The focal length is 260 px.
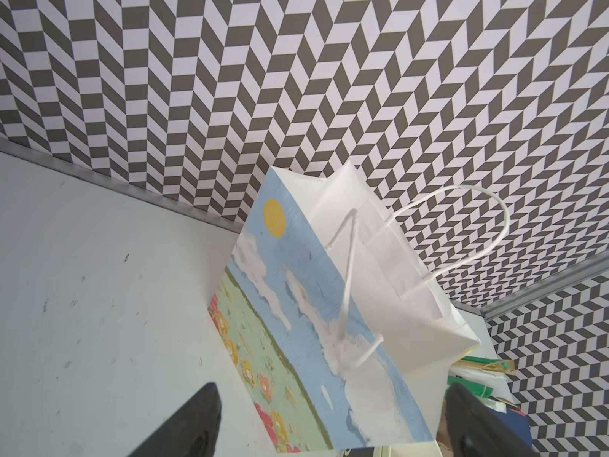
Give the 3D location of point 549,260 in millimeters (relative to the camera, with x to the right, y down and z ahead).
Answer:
(604, 70, 570)

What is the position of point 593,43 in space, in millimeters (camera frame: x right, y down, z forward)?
(345, -209, 291)

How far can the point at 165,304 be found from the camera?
37.0 centimetres

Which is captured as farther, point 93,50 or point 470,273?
point 470,273

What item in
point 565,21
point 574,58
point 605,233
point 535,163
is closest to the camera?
point 565,21

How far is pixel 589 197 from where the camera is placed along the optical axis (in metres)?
0.438

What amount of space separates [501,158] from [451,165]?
7.8 cm

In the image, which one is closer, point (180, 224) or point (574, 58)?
point (574, 58)

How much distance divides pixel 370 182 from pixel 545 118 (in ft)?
0.855

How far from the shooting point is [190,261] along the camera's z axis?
16.62 inches

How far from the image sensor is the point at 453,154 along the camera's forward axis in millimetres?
403

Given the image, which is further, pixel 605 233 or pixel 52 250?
pixel 605 233

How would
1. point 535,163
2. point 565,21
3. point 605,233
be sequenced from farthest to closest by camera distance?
point 605,233, point 535,163, point 565,21

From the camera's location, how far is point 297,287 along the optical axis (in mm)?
213

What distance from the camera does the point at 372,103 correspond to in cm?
36.0

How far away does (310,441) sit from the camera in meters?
0.247

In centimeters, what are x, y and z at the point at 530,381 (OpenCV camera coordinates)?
(61.5, 38.5, 60.7)

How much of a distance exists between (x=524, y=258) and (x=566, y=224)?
11.4 centimetres

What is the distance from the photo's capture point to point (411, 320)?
0.796ft

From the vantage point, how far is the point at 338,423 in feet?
0.676

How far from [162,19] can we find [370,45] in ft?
0.763

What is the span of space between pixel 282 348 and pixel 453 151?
379 millimetres

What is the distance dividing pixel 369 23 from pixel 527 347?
83.7 centimetres
